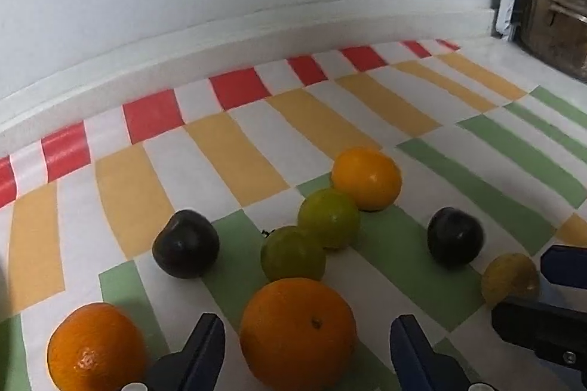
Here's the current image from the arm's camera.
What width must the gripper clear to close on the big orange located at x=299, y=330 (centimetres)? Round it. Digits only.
4
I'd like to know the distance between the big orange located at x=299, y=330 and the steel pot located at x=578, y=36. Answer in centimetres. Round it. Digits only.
52
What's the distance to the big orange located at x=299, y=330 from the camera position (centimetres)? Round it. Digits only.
11
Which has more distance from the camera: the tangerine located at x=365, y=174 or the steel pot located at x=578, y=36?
steel pot
